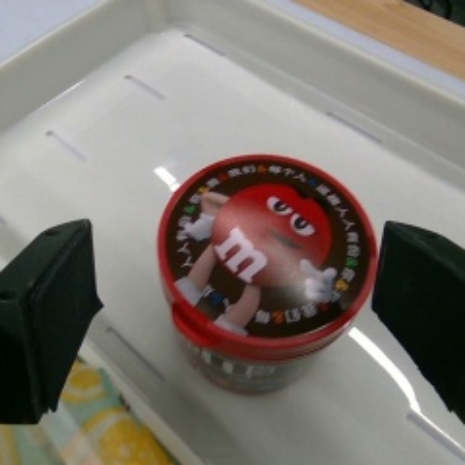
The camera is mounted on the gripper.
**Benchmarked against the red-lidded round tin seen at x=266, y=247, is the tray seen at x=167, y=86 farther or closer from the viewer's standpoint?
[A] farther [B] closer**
A

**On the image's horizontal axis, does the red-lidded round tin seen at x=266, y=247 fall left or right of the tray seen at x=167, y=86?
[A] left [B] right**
B

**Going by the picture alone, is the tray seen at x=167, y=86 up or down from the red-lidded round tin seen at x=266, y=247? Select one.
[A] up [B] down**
A

